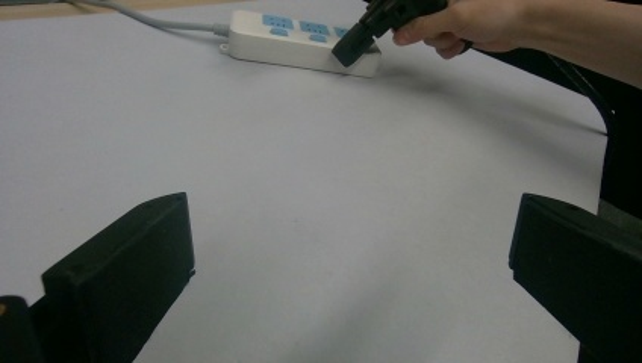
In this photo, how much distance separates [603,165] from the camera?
0.354m

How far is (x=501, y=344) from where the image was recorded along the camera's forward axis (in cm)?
17.4

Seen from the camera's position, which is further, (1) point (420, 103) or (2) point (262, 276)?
(1) point (420, 103)

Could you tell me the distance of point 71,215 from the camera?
175mm

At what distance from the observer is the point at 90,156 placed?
207mm

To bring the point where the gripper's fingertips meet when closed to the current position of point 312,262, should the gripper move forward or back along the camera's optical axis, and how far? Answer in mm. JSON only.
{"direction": "forward", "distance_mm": 73}

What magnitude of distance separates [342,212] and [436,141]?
0.143 m

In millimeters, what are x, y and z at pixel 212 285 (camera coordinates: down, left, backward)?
(52, 54, -164)

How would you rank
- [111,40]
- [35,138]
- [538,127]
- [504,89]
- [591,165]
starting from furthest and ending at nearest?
[504,89] > [538,127] > [591,165] > [111,40] > [35,138]

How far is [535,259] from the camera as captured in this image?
78mm

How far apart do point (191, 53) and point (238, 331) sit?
0.931ft

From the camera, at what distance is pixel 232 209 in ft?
0.658

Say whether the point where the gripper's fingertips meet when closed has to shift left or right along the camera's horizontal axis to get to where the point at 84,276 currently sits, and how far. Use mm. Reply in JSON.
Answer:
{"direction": "left", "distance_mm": 51}

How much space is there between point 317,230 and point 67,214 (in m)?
0.137

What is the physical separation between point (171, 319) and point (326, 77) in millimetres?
280

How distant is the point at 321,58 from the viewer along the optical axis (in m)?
0.353

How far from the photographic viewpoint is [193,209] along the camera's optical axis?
19.5 centimetres

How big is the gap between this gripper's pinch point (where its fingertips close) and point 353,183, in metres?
0.129

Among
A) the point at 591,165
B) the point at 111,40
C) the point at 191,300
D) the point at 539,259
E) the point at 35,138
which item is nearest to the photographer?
the point at 539,259

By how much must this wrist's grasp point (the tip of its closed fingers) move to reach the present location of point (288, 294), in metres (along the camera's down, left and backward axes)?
(0.051, 0.027, -0.056)

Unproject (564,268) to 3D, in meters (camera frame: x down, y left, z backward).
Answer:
(0.019, -0.053, -0.071)

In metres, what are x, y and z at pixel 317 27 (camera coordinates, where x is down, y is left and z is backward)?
(-0.179, 0.005, -0.381)

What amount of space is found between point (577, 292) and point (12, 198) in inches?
9.64

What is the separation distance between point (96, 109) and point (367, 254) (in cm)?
22.1

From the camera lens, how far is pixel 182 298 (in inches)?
6.15

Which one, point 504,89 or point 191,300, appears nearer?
point 191,300

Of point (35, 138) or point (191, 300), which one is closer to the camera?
point (191, 300)
